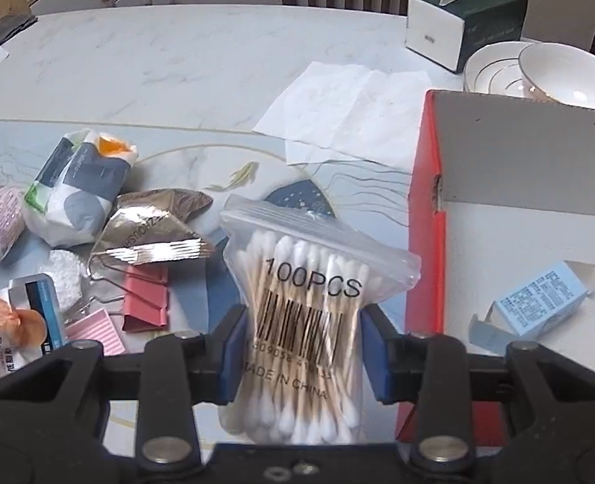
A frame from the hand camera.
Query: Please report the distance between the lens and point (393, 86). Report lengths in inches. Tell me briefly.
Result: Depth: 19.2 inches.
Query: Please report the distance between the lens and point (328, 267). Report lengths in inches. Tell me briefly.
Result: It's 5.8 inches away.
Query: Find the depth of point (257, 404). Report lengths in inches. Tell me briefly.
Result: Estimated at 5.0 inches.
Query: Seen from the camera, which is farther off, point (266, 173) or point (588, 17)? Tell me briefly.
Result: Looks like point (588, 17).
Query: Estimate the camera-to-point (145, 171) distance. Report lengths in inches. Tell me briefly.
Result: 16.9 inches, roughly.
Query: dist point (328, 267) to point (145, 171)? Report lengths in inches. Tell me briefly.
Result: Roughly 13.0 inches.
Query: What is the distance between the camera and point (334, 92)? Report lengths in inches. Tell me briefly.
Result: Depth: 19.0 inches.
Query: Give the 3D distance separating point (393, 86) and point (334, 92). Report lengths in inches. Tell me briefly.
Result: Straight line: 2.6 inches.
